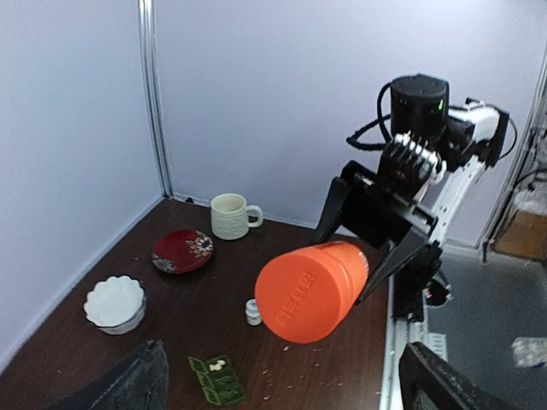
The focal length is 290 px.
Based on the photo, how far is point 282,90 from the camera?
26.12 inches

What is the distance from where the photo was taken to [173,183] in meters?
0.938

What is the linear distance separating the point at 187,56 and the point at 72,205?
49.1cm

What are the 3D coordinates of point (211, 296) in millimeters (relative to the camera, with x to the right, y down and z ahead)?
(-148, 175, 581)

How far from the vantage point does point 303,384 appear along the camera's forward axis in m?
0.428

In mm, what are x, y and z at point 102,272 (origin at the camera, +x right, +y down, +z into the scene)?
(-443, 144, 610)

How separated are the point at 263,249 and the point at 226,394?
37.0 cm

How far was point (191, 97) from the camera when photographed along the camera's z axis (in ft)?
2.447

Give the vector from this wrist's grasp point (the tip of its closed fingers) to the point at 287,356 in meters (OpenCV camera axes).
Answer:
(0.010, 0.203, 0.381)

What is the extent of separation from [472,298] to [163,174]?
969mm

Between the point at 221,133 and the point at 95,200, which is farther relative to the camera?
the point at 221,133

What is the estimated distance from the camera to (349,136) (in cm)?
67.5

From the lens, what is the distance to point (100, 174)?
64.5 centimetres

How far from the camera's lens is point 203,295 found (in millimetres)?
583

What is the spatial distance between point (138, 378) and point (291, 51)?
68.9 centimetres

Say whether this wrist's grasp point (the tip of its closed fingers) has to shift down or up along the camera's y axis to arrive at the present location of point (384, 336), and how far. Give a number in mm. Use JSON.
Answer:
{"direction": "down", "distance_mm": 186}

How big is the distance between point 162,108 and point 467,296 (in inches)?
38.88

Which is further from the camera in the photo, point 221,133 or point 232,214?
point 221,133

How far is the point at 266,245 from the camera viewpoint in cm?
72.2

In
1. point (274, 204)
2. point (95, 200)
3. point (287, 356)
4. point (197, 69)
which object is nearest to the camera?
point (287, 356)

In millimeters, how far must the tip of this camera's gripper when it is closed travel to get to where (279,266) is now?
66

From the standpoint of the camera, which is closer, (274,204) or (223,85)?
(223,85)

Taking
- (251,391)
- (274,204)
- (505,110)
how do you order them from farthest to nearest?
(274,204) → (505,110) → (251,391)

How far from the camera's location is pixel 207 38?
2.094 feet

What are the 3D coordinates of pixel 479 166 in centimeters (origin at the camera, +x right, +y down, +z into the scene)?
(38.4, -9.3, 46.2)

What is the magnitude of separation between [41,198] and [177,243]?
0.358 metres

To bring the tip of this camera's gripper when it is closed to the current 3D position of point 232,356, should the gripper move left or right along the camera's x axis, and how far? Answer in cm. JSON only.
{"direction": "left", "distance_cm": 8.9}
